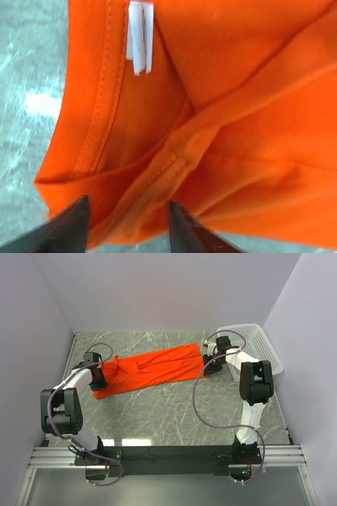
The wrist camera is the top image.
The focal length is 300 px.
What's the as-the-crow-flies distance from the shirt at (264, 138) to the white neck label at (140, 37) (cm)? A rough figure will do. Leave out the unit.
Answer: 8
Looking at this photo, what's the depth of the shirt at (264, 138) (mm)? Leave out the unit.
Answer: 144
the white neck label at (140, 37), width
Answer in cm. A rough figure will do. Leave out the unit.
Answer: 1
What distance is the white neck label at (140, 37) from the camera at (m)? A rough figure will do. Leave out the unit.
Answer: 0.14
